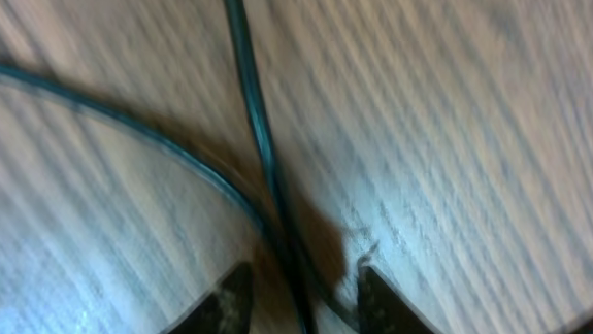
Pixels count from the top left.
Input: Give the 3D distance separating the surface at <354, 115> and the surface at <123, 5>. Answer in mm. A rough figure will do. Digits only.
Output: 72
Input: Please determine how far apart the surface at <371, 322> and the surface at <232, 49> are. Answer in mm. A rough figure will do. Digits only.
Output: 80
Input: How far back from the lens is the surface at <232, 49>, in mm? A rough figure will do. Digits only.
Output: 97
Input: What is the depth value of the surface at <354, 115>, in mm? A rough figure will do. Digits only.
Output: 103
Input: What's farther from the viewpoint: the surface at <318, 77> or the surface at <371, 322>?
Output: surface at <318, 77>
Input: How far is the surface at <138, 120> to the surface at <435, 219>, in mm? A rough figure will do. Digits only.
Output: 97
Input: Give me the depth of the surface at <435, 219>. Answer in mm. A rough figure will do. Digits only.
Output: 111
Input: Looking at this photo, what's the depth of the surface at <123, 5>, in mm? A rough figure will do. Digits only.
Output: 92
